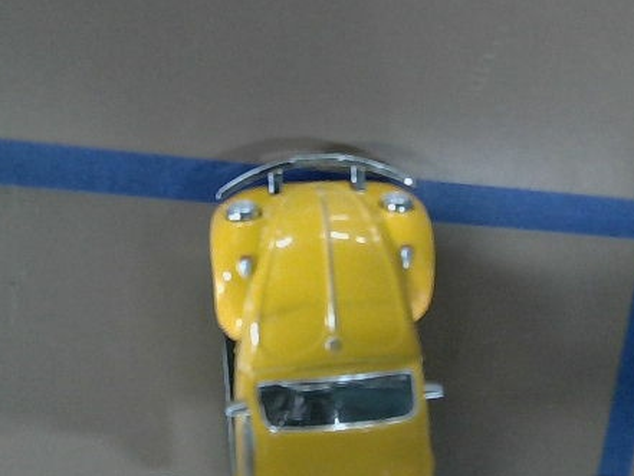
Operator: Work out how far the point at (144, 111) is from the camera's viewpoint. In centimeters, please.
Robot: 15.2 centimeters
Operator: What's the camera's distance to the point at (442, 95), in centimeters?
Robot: 15.9 centimeters
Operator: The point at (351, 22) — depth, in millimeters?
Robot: 153 millimeters
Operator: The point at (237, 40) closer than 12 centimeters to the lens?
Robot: No
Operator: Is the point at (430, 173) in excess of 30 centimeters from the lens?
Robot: No
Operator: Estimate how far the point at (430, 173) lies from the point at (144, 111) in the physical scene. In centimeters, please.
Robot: 6.9 centimeters
